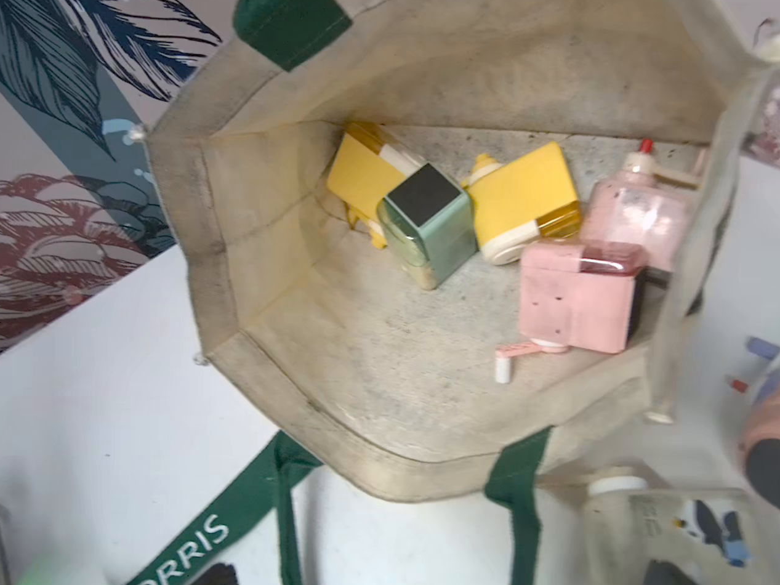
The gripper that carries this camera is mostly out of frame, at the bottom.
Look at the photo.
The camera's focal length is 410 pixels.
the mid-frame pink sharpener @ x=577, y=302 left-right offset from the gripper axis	89 millimeters to the right
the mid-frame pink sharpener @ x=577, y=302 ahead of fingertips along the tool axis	200 millimeters
